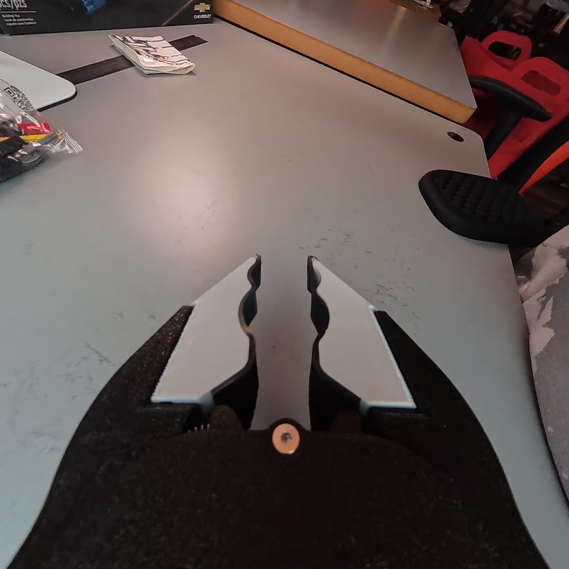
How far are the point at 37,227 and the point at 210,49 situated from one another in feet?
1.545

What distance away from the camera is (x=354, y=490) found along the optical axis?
44 millimetres

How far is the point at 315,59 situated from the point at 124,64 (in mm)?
407

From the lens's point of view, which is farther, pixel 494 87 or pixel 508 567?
pixel 494 87

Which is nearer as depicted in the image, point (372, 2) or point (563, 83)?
point (563, 83)

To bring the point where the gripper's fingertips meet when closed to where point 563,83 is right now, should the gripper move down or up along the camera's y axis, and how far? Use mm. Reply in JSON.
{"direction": "up", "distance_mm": 550}

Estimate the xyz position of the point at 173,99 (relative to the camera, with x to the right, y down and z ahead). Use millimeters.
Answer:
(-151, -252, 325)

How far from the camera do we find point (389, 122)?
449 mm

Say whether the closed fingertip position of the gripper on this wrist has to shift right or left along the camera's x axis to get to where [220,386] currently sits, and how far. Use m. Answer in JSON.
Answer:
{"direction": "left", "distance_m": 0.018}

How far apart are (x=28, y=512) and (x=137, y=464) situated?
5.08 inches

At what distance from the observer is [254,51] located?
0.486 meters

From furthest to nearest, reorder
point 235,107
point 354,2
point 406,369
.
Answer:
point 354,2 → point 235,107 → point 406,369

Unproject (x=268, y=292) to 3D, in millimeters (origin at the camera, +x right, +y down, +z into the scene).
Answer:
(-13, 7, 201)

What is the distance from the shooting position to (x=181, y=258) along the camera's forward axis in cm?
19.9

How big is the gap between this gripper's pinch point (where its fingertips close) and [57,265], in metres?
0.165

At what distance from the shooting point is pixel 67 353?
0.146 m

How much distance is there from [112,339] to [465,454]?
18.4cm

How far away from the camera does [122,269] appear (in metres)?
0.183

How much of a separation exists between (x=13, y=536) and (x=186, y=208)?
224mm

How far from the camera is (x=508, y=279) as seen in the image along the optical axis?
0.281m

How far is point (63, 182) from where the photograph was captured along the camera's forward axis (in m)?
0.212

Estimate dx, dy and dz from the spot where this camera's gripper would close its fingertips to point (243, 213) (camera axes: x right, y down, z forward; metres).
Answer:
(-0.041, -0.057, 0.089)

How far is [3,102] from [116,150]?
7.7cm

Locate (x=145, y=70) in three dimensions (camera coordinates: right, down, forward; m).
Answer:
(-0.196, -0.300, 0.335)

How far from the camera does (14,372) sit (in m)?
0.136

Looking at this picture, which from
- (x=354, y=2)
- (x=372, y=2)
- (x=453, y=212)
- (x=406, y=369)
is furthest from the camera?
(x=372, y=2)

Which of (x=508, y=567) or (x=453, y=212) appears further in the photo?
(x=453, y=212)
